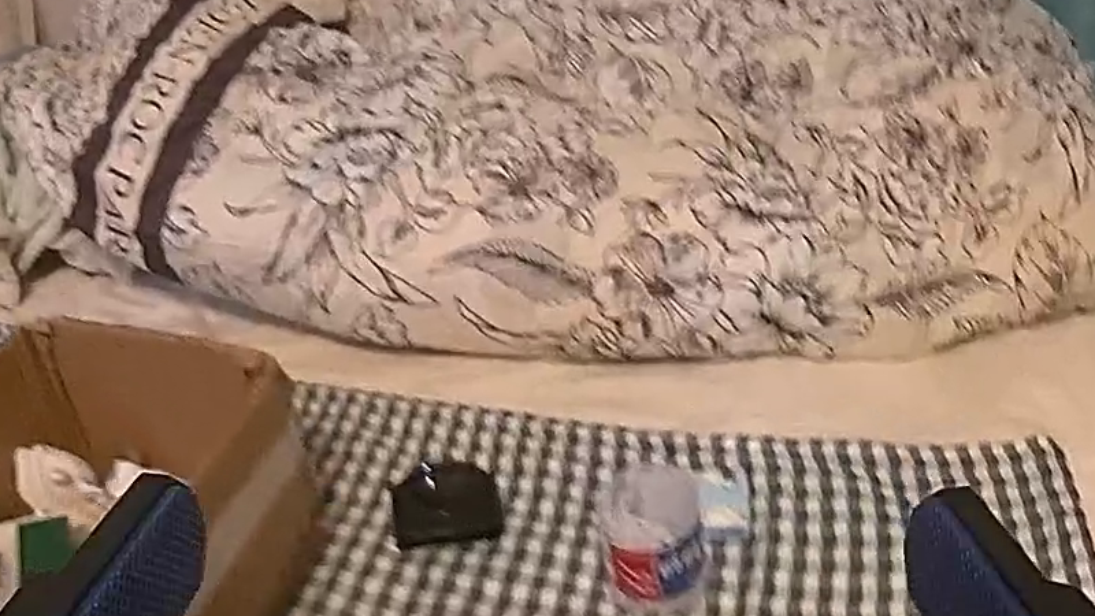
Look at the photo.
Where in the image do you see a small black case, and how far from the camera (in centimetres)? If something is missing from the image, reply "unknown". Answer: (x=442, y=505), 54 cm
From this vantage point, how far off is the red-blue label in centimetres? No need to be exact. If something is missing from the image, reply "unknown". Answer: about 45 cm
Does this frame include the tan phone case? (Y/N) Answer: N
